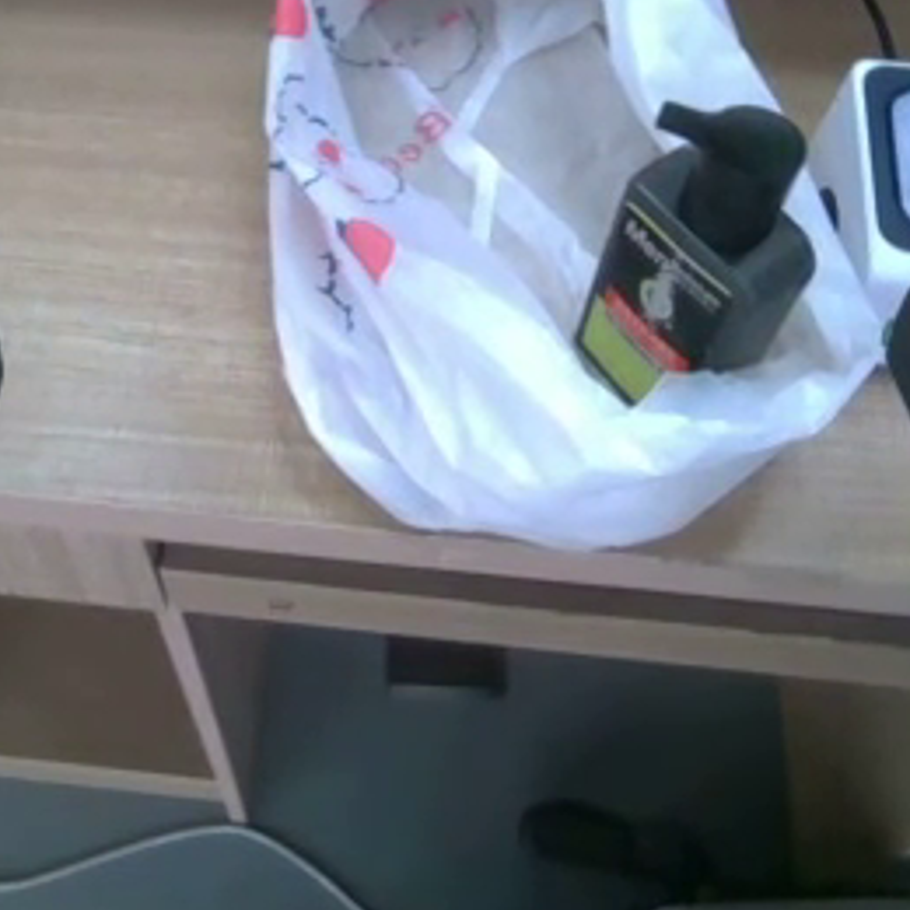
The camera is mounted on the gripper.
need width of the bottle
6.4 centimeters
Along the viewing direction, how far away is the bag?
55.4 centimeters
